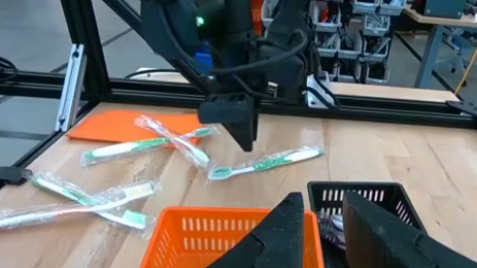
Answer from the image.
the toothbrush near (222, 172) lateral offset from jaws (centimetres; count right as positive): -10.5
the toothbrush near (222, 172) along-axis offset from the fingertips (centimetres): 33.0
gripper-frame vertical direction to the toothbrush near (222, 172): down
